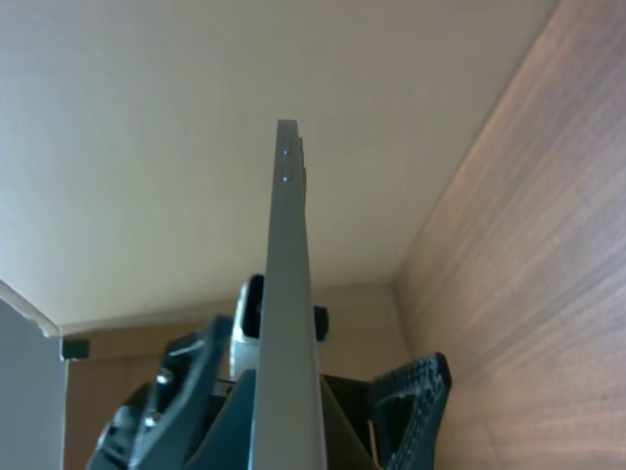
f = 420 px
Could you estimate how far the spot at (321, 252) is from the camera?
approximately 81.2 centimeters
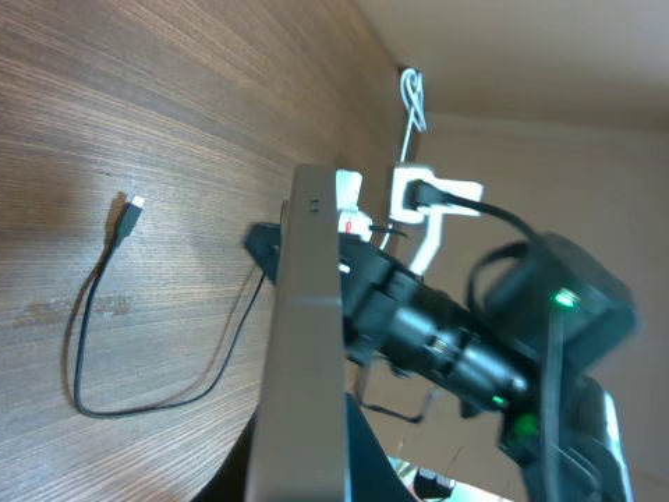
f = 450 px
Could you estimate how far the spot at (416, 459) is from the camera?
approximately 102.2 centimeters
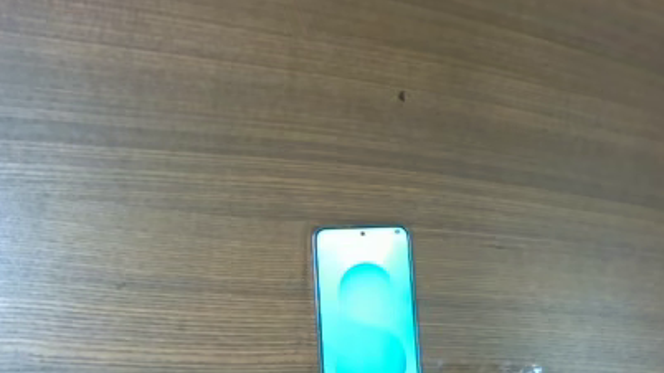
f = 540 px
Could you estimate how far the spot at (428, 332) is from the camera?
approximately 37.9 centimeters
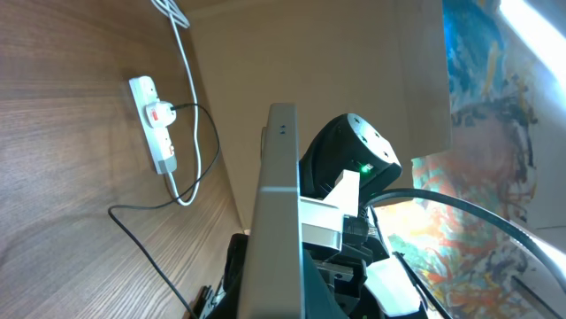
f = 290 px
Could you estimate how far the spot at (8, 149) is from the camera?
approximately 32.4 centimeters
